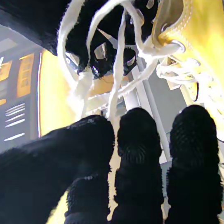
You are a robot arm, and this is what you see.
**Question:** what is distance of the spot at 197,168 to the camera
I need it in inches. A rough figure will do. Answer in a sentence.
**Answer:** The estimated depth of the spot at 197,168 from the camera is 4 in.

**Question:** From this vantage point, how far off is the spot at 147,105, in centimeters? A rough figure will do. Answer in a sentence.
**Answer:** From the lens, the spot at 147,105 is about 66 cm away.

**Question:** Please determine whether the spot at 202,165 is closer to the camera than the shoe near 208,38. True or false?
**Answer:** True.

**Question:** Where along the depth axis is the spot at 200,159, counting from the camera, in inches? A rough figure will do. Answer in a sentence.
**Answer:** In camera coordinates, the spot at 200,159 has a depth of 4 in.

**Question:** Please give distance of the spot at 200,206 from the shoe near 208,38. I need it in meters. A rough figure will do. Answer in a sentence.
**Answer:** The distance of the spot at 200,206 from the shoe near 208,38 is about 0.09 m.

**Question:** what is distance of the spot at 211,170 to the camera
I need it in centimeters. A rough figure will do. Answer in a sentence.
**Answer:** The spot at 211,170 lies at roughly 9 cm from the camera.

